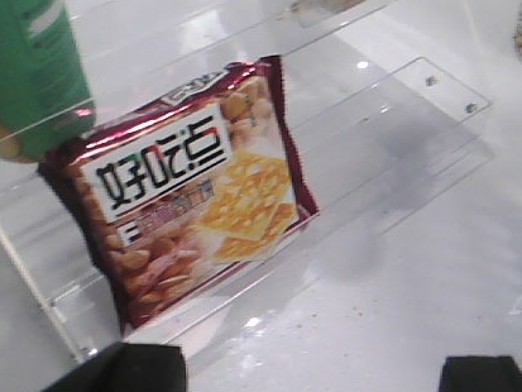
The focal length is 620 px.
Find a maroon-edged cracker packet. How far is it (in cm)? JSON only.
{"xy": [183, 189], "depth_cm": 34.6}
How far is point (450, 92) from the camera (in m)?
0.542
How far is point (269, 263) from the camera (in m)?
0.426
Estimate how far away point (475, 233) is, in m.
0.449
